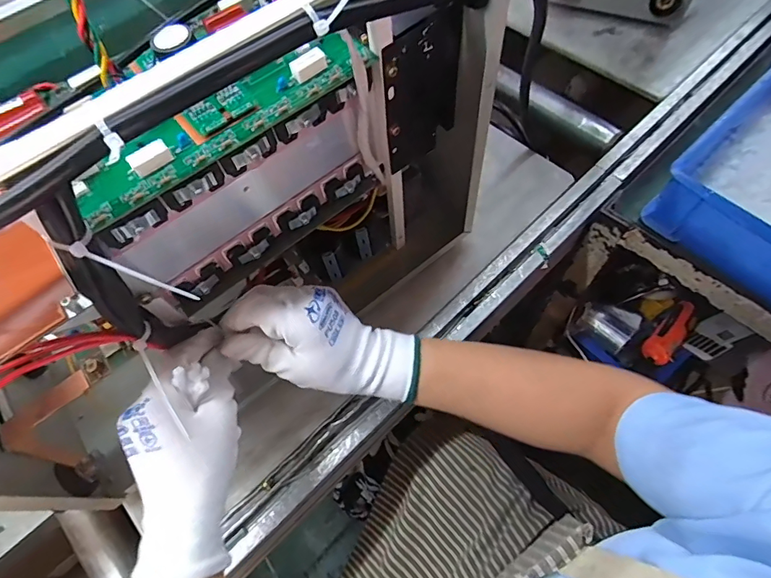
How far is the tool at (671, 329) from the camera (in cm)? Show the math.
Edges: (691, 302), (652, 362)
True size parallel to the image plane ≈ 11.5 cm
Apparent size = √((691 − 652)² + (362 − 302)²) = 72 px
Focal length ≈ 440 px
Distance from the camera = focal length × true size / apparent size = 440 × 11.5 / 72 = 70.3 cm
